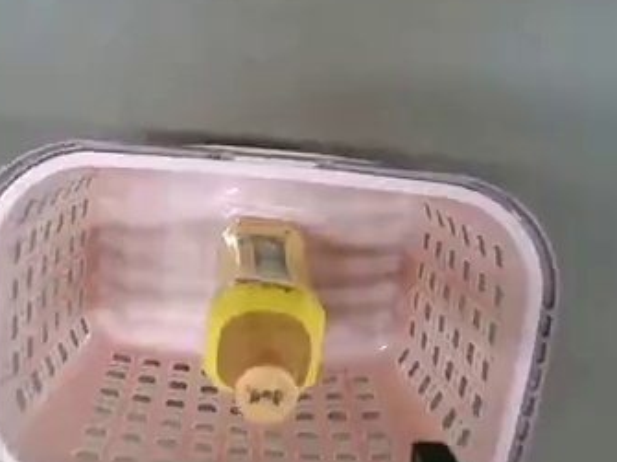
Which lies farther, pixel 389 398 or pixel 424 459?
pixel 389 398

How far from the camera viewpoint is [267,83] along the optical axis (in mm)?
505

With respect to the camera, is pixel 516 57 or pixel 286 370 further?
pixel 516 57

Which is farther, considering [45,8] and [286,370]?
[45,8]

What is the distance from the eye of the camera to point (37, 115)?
0.494 metres

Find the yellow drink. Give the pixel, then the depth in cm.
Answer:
(256,321), 35.1 cm

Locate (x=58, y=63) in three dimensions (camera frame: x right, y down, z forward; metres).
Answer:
(-0.176, -0.118, 0.487)

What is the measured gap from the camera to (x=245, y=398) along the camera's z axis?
319 millimetres

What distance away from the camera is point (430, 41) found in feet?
1.667

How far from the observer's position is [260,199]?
1.694ft

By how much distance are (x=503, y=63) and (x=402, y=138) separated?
0.088m

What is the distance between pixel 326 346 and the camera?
0.548m

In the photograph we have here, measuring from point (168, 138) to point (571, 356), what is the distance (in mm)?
353

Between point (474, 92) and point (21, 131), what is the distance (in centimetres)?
32.5

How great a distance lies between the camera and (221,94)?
0.504 metres

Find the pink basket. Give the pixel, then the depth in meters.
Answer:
(21, 321), 0.395 meters

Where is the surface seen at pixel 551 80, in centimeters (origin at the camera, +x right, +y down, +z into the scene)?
(17.2, -10.8, 52.2)

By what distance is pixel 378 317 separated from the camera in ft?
1.795

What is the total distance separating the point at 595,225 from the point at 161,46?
0.345 m
